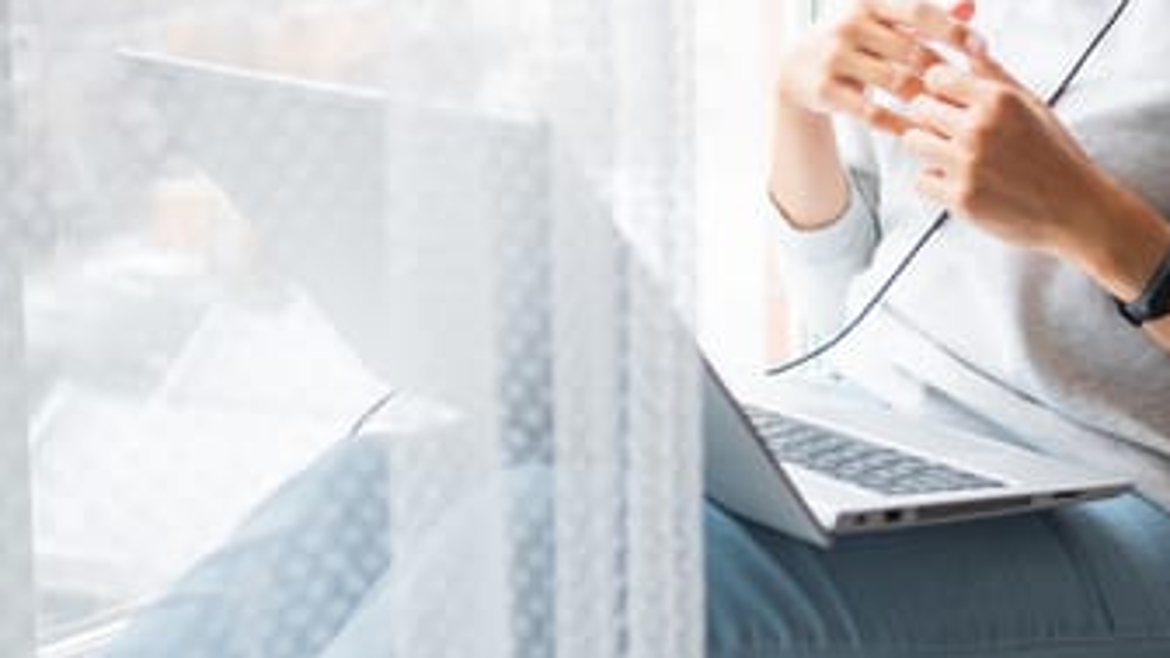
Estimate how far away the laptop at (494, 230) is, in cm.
77.1
